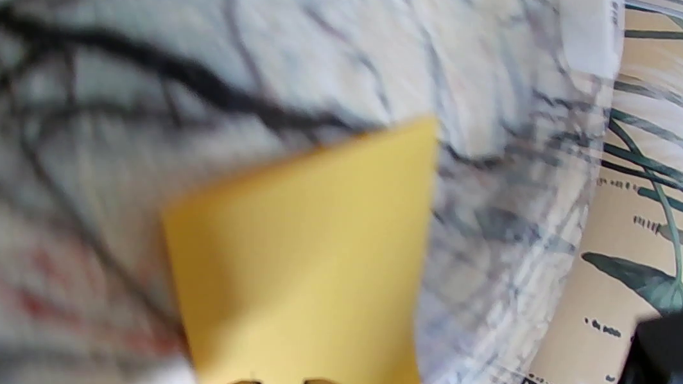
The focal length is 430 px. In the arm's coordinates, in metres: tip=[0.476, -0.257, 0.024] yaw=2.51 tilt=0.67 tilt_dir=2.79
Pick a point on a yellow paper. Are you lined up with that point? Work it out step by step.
Yellow paper: at (297, 259)
Going straight down, the gripper lands at: (225, 350)
Offset right in the picture ≈ 0.023 m
Offset up in the picture ≈ 0.021 m
Picture right, in the arm's axes = (cos(yaw), sin(yaw)) = (cos(2.51), sin(2.51)) = (-0.807, 0.590)
Picture up, in the arm's axes = (-sin(yaw), cos(yaw)) = (-0.590, -0.807)
Move = offset right × picture right + offset up × picture up = 0.023 × (-0.807, 0.590) + 0.021 × (-0.590, -0.807) = (-0.031, -0.003) m
New position = tip + move = (0.476, -0.257) + (-0.031, -0.003) = (0.445, -0.260) m
Length of the move = √((-0.031)² + (-0.003)²) = 0.031 m
Lined up (within 0.02 m)? 0.031 ≥ 0.02, so no
